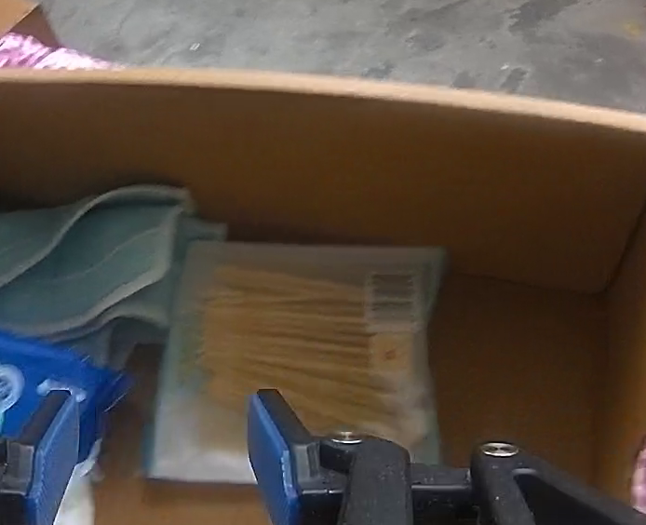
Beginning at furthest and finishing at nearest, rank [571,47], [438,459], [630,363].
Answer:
[571,47], [438,459], [630,363]

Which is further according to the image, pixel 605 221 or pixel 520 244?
pixel 520 244

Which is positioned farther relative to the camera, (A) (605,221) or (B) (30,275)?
(B) (30,275)

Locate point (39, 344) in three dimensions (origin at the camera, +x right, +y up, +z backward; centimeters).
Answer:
(-12.2, -3.7, -28.4)

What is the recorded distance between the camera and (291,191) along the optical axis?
29.7 centimetres

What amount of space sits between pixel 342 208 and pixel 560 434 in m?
0.137

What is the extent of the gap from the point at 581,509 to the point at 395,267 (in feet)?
0.725

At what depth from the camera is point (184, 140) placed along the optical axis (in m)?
0.285

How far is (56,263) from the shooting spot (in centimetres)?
31.1

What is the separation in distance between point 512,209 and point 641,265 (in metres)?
0.059

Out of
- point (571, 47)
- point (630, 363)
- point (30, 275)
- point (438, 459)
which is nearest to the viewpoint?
point (630, 363)

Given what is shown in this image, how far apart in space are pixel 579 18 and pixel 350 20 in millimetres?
404

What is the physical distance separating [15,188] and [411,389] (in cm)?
22.1

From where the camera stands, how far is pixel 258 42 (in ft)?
3.677

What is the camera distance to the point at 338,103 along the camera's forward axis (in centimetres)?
25.4

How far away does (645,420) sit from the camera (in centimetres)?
23.1

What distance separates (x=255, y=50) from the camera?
1.110 m

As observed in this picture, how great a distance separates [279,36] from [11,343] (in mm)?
942

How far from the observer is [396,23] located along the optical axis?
112.0cm

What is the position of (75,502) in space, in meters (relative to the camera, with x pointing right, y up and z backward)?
(-0.096, -0.099, -0.258)

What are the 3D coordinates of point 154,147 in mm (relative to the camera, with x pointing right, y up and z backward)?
(-71, 50, -291)

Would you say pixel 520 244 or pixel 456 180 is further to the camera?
pixel 520 244

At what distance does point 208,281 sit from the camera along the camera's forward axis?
0.314 m
